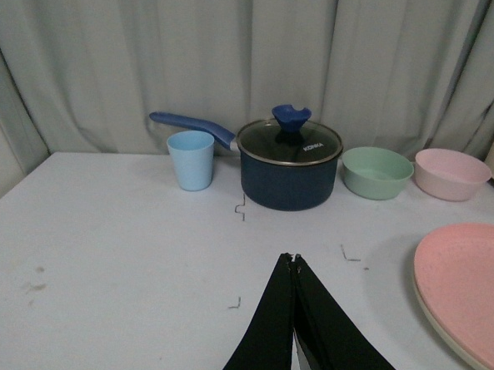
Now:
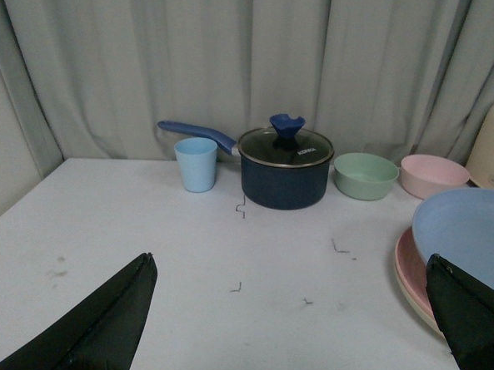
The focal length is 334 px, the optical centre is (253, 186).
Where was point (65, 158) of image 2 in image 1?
[50, 152]
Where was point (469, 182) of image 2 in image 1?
[490, 181]
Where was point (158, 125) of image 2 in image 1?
[150, 116]
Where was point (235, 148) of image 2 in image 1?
[234, 142]
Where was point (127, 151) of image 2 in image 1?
[118, 145]
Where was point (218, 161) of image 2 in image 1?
[216, 156]
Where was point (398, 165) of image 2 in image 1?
[412, 159]
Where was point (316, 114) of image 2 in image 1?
[323, 105]
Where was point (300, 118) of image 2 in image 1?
[305, 109]
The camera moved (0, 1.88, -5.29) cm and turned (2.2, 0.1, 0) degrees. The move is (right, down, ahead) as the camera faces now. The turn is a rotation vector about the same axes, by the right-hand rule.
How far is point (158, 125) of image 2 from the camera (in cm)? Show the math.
Same point in image 1: (150, 116)
Lens distortion: small
With the camera's turn undone = (150, 116) rotated by (-2.2, -0.1, 0) degrees = (150, 129)
Shift in x = 150 - 158 = -8 px, too small to triangulate
Depth ≈ 66.4 cm
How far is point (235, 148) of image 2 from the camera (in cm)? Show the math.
Same point in image 1: (234, 142)
Lens distortion: small
With the camera's turn undone = (234, 142) rotated by (-2.2, -0.1, 0) degrees = (233, 155)
Shift in y = 155 - 148 = 7 px, too small to triangulate
Depth ≈ 61.9 cm
